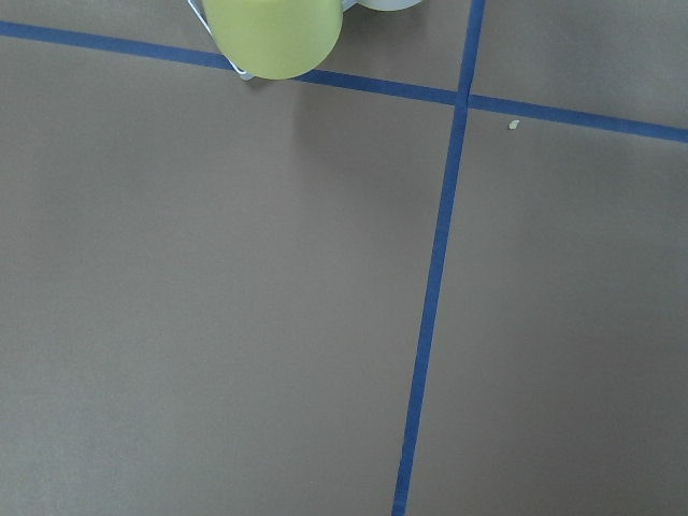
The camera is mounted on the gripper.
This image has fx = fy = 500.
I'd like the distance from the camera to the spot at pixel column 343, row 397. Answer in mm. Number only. 368
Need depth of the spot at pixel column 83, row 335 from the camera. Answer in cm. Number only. 36.2
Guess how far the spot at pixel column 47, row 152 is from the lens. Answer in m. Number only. 0.355
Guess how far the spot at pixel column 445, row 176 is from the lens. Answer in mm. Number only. 361
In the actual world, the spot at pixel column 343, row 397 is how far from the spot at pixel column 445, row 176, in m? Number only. 0.177
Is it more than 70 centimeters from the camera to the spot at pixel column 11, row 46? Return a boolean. false
